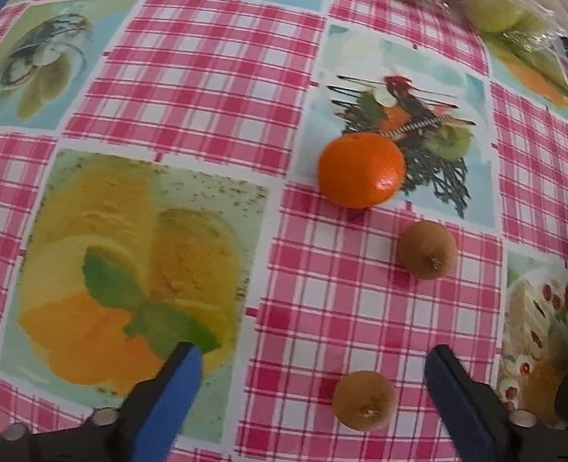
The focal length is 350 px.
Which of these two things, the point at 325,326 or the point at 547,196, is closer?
the point at 325,326

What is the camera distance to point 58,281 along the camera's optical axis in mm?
133

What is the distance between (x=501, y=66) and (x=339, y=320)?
0.761ft

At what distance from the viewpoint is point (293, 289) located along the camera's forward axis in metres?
0.14

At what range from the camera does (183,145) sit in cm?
15.8

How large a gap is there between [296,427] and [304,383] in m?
0.02

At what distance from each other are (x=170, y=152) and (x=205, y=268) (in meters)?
0.06

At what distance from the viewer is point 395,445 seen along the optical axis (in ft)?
0.42

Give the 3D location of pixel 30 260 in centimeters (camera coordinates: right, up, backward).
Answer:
(-12.2, -1.2, -13.3)

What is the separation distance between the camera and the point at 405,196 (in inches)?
6.50

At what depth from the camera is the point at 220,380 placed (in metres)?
0.13

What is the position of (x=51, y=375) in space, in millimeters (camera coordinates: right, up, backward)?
(-105, -62, -119)

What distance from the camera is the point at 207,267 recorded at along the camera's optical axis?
5.65 inches

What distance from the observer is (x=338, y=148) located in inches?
5.37

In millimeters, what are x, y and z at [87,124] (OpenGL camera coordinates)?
(-104, 57, -156)

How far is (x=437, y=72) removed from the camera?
195 mm

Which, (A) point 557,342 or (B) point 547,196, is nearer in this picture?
(A) point 557,342

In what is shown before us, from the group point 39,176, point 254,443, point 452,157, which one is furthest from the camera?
point 452,157

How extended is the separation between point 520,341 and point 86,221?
22.9 centimetres

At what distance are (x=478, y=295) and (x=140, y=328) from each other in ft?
0.53

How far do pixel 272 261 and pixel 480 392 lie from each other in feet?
0.32

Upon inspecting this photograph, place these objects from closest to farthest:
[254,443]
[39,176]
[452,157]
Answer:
[254,443]
[39,176]
[452,157]

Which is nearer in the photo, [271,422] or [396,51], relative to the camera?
[271,422]
